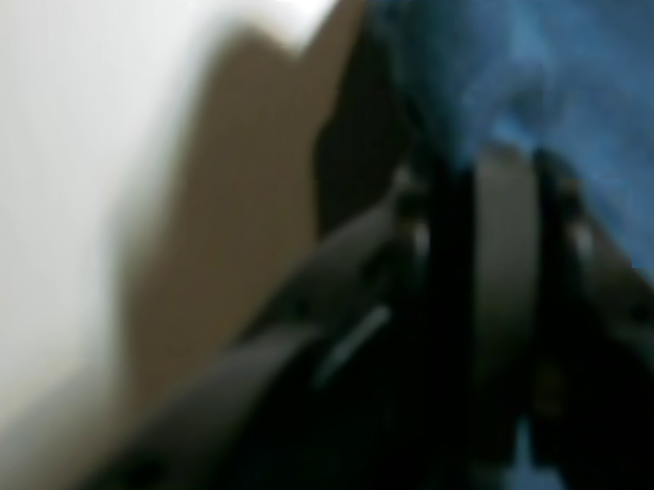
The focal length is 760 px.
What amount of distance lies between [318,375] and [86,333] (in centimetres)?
9.1

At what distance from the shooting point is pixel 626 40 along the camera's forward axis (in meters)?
0.187

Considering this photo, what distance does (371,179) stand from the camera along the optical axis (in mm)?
175

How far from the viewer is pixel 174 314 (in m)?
0.162

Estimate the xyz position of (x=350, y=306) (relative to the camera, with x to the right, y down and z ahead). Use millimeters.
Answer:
(3, 7, 87)

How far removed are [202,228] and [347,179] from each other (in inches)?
1.32

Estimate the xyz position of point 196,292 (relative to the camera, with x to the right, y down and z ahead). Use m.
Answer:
(-0.026, 0.010, 0.164)

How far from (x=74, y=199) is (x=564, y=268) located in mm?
102

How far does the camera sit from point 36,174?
0.156 metres

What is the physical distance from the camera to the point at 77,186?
0.158 metres

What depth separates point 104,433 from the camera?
0.519 ft

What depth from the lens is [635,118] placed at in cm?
18.9

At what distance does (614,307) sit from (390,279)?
27 mm

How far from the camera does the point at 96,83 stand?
0.159m

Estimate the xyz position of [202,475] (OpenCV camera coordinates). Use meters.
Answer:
(-0.010, 0.019, 0.066)

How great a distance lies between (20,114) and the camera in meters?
0.155

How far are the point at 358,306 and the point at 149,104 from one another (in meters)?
0.091

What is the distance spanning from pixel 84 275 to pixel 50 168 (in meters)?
0.021
